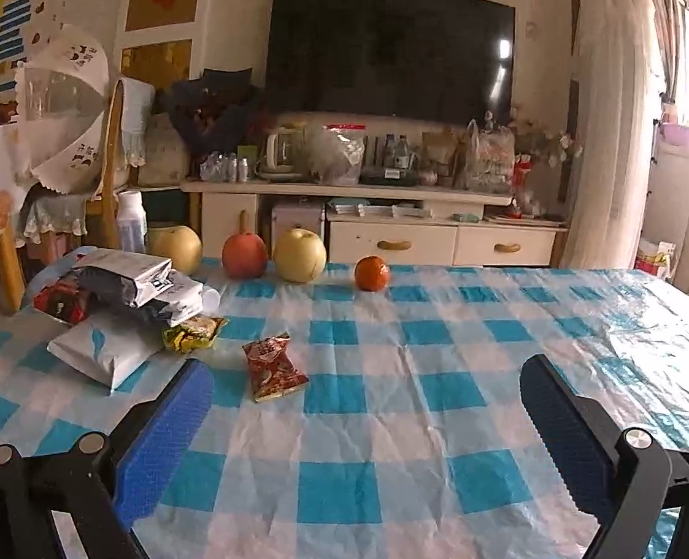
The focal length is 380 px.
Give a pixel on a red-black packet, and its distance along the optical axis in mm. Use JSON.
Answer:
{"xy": [59, 300], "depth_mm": 328}

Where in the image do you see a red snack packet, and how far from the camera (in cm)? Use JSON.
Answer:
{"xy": [274, 369], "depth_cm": 33.8}

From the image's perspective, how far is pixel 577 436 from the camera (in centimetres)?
6.9

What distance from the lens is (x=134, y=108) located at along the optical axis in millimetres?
1292

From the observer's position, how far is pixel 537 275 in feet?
2.090

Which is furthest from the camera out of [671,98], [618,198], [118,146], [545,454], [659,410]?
[671,98]

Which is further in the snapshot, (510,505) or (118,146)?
(118,146)

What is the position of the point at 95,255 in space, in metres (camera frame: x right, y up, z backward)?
(-0.280, 0.022, -0.357)

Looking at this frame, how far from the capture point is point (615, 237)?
1454 millimetres

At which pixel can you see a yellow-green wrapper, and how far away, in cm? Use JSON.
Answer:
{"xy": [194, 331], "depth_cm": 36.3}

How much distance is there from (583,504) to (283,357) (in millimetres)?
309

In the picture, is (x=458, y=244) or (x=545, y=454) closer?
(x=545, y=454)

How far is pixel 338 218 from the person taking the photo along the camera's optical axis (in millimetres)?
1537

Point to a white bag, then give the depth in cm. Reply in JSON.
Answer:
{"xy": [107, 342], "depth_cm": 31.9}

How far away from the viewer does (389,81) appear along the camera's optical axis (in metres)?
1.564

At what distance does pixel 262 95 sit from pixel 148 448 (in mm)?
1730

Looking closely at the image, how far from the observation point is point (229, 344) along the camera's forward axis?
400 mm

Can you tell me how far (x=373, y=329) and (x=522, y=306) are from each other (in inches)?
9.45

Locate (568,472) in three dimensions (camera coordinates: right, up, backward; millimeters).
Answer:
(52, -47, -70)

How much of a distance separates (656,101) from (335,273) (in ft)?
6.167

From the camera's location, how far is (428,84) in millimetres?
1575
